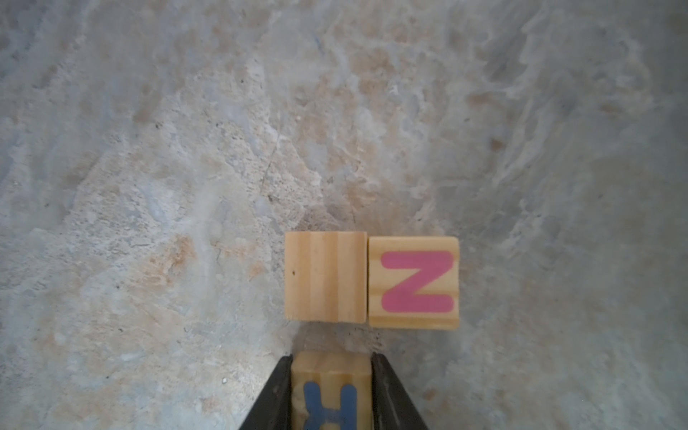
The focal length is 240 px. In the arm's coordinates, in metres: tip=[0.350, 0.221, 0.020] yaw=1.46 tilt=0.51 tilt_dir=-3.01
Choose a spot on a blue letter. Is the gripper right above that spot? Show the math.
Blue letter: at (331, 394)
Where the gripper would land: (328, 370)
Gap right in the image ≈ 0.003 m
Gap up in the image ≈ 0.001 m
Image right, in the arm's axes = (cos(yaw), sin(yaw)) = (cos(1.46), sin(1.46)) = (0.111, 0.994)
Image up, in the arm's axes = (-sin(yaw), cos(yaw)) = (-0.994, 0.111)
Move = gap right · image right + gap up · image up = 0.003 · (0.111, 0.994) + 0.001 · (-0.994, 0.111) = (-0.001, 0.003) m
Goal = tip + move = (0.350, 0.221) + (-0.001, 0.003) = (0.349, 0.224) m
Distance to move = √((-0.001)² + 0.003²) = 0.003 m
Lined up (within 0.02 m)? 0.003 < 0.02, so yes
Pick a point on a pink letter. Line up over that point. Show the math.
Pink letter: at (413, 283)
Where the gripper would land: (328, 370)
Gap right in the image ≈ 0.030 m
Gap up in the image ≈ 0.034 m
Image right, in the arm's axes = (cos(yaw), sin(yaw)) = (cos(1.46), sin(1.46)) = (0.111, 0.994)
Image up, in the arm's axes = (-sin(yaw), cos(yaw)) = (-0.994, 0.111)
Move = gap right · image right + gap up · image up = 0.030 · (0.111, 0.994) + 0.034 · (-0.994, 0.111) = (-0.030, 0.034) m
Goal = tip + move = (0.350, 0.221) + (-0.030, 0.034) = (0.320, 0.255) m
Distance to move = √((-0.030)² + 0.034²) = 0.045 m
Lined up before the move (within 0.02 m)? 0.045 ≥ 0.02, so no
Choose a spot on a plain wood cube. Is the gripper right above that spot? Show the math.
Plain wood cube: at (325, 277)
Where the gripper would land: (328, 370)
Gap right in the image ≈ 0.000 m
Gap up in the image ≈ 0.035 m
Image right, in the arm's axes = (cos(yaw), sin(yaw)) = (cos(1.46), sin(1.46)) = (0.111, 0.994)
Image up, in the arm's axes = (-sin(yaw), cos(yaw)) = (-0.994, 0.111)
Move = gap right · image right + gap up · image up = 0.000 · (0.111, 0.994) + 0.035 · (-0.994, 0.111) = (-0.035, 0.004) m
Goal = tip + move = (0.350, 0.221) + (-0.035, 0.004) = (0.315, 0.225) m
Distance to move = √((-0.035)² + 0.004²) = 0.035 m
Lined up (within 0.02 m)? 0.035 ≥ 0.02, so no
